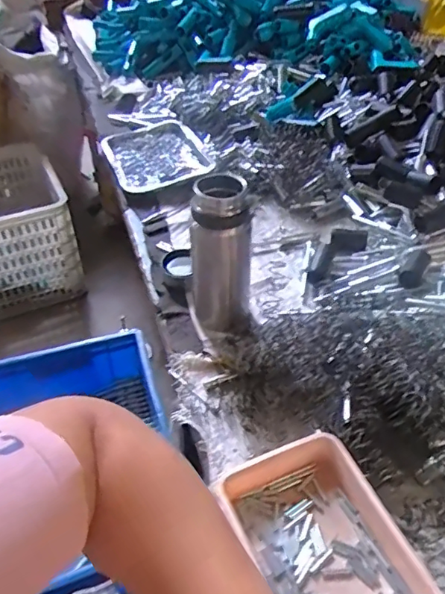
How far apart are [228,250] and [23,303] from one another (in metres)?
1.128

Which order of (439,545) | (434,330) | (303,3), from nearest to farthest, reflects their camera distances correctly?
(439,545) < (434,330) < (303,3)

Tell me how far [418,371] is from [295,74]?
88.9 centimetres

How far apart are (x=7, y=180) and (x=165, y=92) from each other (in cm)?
78.5

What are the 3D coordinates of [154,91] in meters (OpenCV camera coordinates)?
(-0.173, -0.530, 1.322)

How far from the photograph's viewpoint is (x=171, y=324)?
73.4cm

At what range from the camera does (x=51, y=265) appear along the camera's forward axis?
5.148 feet

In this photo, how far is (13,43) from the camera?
1.891m

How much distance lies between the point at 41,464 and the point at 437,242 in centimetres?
69.7

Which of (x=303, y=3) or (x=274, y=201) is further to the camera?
(x=303, y=3)

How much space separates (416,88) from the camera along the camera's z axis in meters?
1.127

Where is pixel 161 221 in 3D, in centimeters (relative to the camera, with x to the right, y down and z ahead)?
(-10.7, -13.5, 91.5)

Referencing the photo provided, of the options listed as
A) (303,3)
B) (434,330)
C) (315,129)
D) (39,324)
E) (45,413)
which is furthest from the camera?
(39,324)

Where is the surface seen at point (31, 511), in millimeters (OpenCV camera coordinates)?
(-103, 116, 289)

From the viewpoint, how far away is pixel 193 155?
1065 millimetres

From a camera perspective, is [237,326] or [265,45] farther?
[265,45]

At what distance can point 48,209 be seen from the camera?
4.698 ft

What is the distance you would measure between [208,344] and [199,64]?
36.26 inches

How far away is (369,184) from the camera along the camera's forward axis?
0.948m

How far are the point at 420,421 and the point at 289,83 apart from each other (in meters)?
0.898

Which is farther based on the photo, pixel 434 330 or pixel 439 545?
pixel 434 330

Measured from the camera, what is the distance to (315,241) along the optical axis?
2.847ft

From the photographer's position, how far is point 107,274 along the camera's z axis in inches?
66.23
